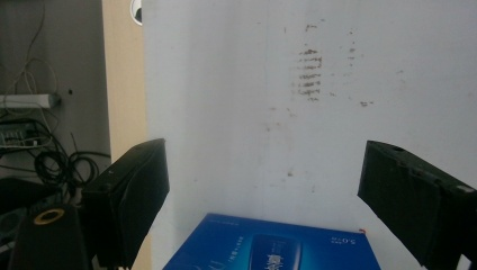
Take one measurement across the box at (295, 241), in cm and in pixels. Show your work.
Real size ≈ 25.1 cm
Edge pixels: (186, 241), (367, 241)
Size in the image = 367 - 186 = 181 px
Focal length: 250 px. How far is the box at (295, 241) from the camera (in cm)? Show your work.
Distance = focal length * real size / size in the image = 250 * 25.1 / 181 = 34.7 cm
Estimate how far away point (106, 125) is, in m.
1.217
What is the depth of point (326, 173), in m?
0.362
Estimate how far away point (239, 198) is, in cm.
40.0
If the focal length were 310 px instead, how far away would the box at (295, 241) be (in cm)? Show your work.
Distance = focal length * real size / size in the image = 310 * 25.1 / 181 = 43.0 cm
